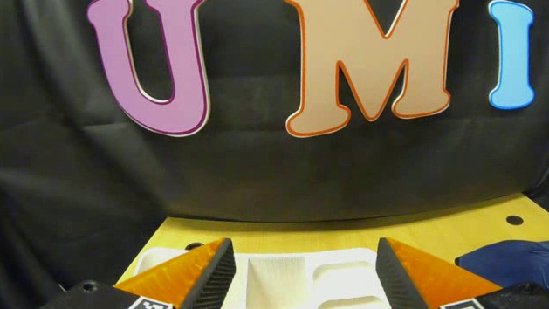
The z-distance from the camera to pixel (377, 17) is 37.8 centimetres.
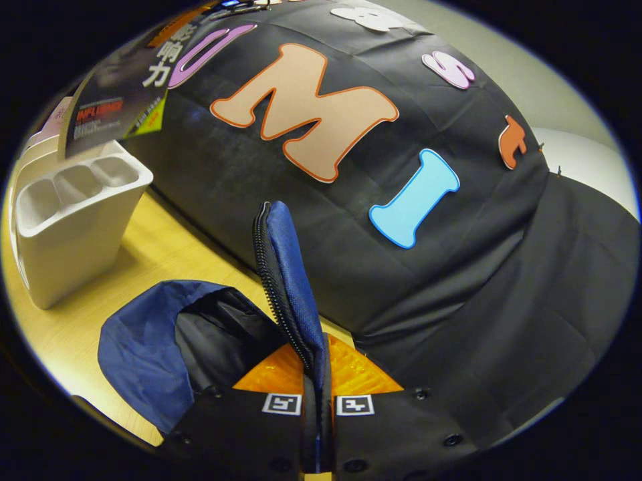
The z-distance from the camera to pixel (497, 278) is 57.5 centimetres.
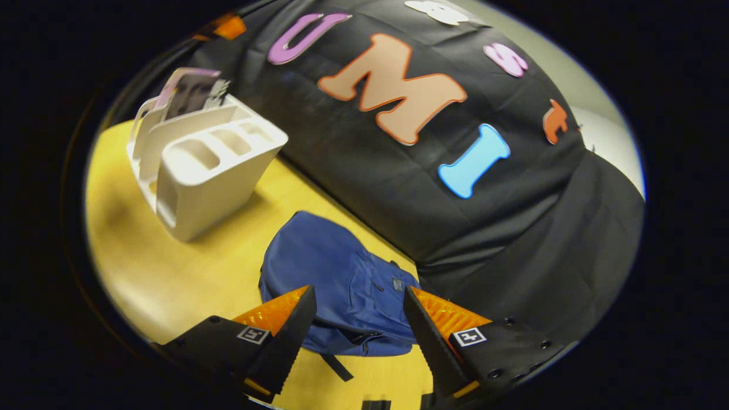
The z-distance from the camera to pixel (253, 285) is 24.2 centimetres.
